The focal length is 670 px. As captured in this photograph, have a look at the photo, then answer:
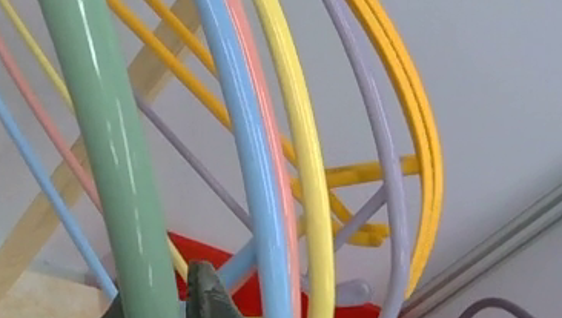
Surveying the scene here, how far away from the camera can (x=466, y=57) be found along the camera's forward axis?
72.8 centimetres

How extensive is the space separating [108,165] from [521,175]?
0.868 metres

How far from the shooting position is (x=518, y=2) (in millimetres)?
697

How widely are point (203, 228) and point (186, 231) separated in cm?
2.1

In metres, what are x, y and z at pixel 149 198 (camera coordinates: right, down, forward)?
(-0.017, 0.005, 0.084)

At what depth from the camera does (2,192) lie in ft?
2.173

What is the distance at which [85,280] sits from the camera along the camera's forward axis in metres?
0.749

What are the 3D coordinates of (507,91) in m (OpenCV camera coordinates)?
(0.243, -0.073, 0.778)

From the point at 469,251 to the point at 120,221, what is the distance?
94.3 cm

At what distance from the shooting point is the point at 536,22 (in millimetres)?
720

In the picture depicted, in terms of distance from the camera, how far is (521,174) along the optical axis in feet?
2.915

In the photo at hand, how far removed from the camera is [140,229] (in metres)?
0.082

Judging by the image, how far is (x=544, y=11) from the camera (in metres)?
0.715

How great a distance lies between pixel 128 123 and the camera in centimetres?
8.0

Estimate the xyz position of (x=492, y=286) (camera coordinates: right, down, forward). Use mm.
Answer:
(283, 176, 955)

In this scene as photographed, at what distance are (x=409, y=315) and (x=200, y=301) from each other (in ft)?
3.123
